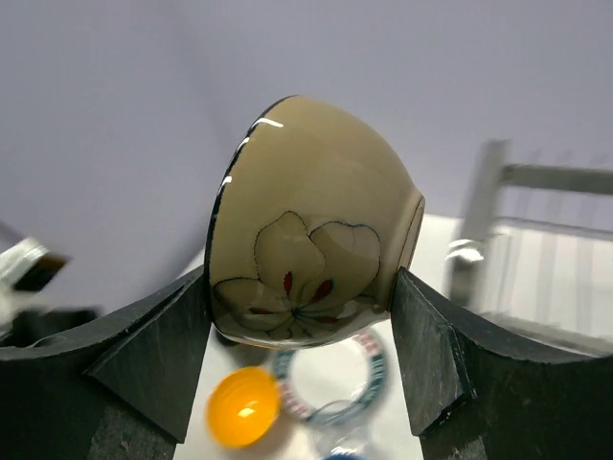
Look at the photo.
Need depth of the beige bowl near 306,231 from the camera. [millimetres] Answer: It's 119 mm away.
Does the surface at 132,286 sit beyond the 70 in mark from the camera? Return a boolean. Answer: False
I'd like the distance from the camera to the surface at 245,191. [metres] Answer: It's about 0.118 m away.
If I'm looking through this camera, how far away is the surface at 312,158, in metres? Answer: About 0.124 m from the camera.
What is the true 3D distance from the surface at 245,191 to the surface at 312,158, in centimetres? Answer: About 2.4 cm apart.
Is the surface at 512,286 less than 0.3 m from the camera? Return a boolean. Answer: False
